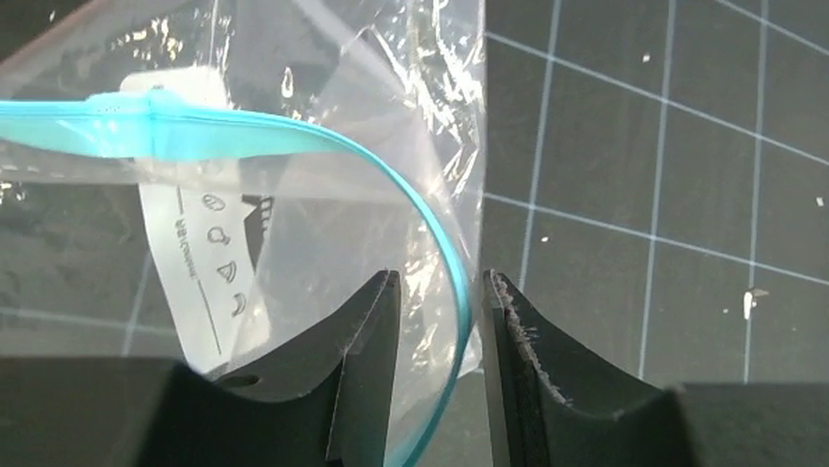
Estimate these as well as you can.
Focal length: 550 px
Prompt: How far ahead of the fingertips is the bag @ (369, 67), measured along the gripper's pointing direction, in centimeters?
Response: 19.2

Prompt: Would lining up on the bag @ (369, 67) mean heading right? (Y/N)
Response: N.

